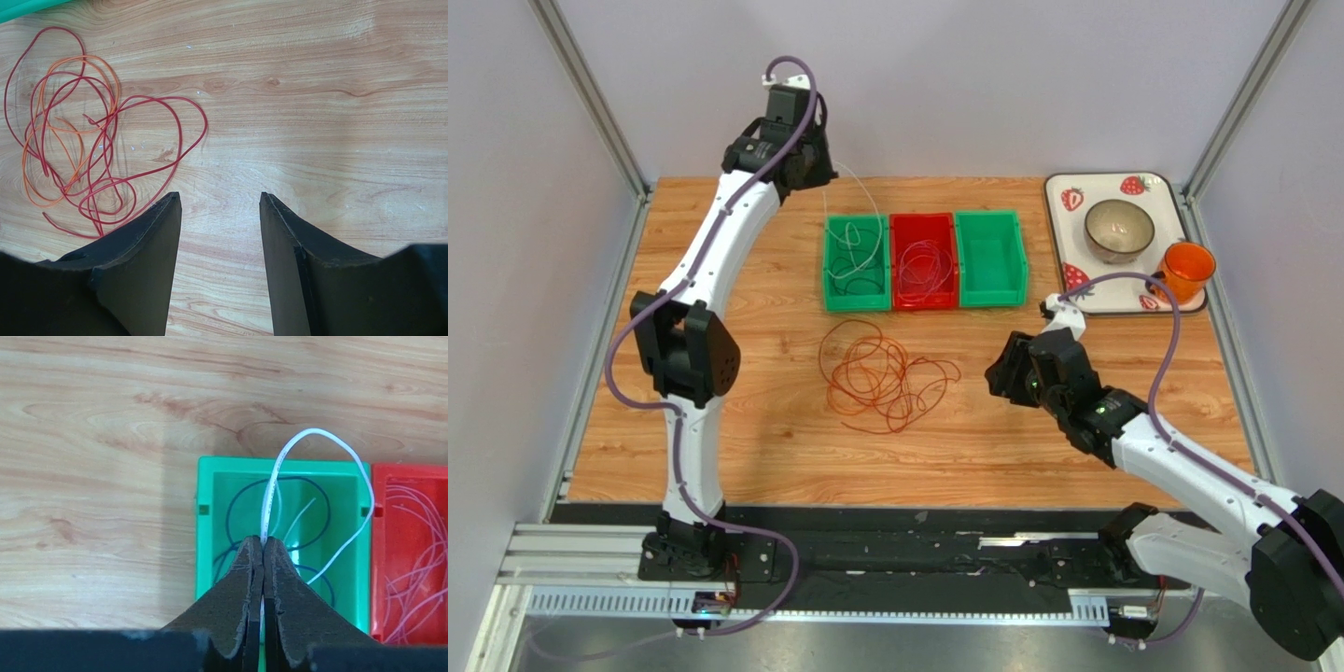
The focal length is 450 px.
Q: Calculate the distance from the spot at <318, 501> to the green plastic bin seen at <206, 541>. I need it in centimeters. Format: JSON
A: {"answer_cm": 12.7}
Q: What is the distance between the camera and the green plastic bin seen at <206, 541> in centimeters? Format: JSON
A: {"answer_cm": 29.6}
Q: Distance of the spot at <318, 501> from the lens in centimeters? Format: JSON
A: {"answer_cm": 37.9}
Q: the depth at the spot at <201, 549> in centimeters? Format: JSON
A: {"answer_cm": 29.6}
